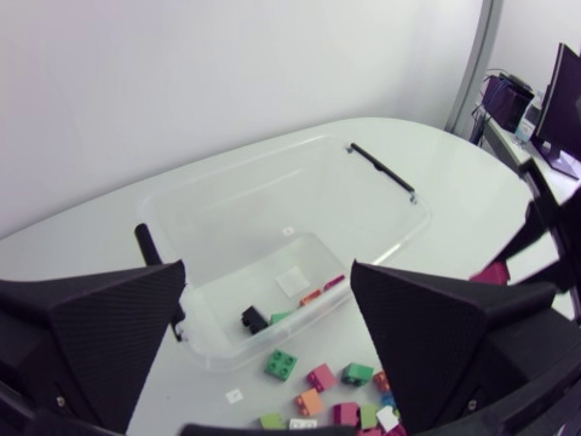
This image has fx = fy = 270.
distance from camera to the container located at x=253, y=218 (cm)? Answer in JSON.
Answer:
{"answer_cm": 36.9}
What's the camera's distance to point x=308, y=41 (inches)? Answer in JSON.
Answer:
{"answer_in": 21.5}
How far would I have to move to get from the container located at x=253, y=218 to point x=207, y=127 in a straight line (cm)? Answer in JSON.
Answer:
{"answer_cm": 30.2}
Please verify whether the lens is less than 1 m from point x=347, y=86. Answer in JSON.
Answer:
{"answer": true}
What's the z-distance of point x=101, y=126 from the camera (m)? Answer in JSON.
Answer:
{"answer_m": 0.405}
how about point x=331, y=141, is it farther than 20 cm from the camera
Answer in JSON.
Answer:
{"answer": true}
